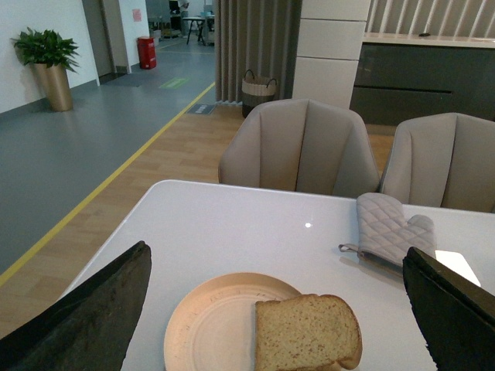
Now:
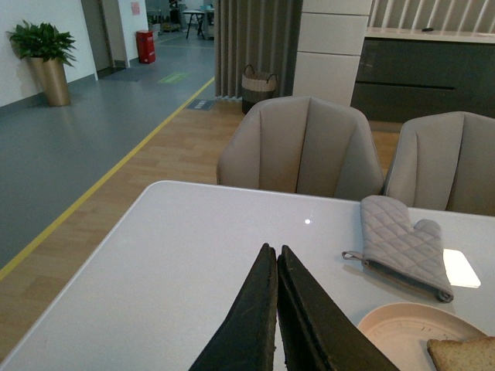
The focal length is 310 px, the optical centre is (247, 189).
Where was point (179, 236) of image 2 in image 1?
[183, 231]
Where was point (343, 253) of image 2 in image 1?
[340, 246]
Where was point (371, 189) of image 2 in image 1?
[367, 187]
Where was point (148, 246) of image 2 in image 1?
[155, 241]
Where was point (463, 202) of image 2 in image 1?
[457, 199]
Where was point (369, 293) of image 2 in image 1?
[364, 282]
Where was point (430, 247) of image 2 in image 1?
[422, 240]
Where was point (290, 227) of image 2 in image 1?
[289, 223]
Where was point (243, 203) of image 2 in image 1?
[244, 201]
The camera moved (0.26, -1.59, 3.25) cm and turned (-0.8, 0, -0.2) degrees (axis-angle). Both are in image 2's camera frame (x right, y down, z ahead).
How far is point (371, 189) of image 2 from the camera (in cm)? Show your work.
Match in image 1: (367, 187)
Lens distortion: small
With the camera's turn undone = (367, 187) rotated by (0.8, 0, 0.2) degrees = (367, 183)
Disparity in y = 183 − 189 = -6 px, too small to triangulate
Depth by eye ≈ 80.9 cm
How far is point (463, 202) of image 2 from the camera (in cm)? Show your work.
Match in image 1: (457, 199)
Lens distortion: small
With the camera's turn undone = (457, 199) rotated by (0.8, 0, 0.2) degrees = (457, 195)
Disparity in y = 195 − 202 = -7 px, too small to triangulate
Depth by eye ≈ 86.2 cm
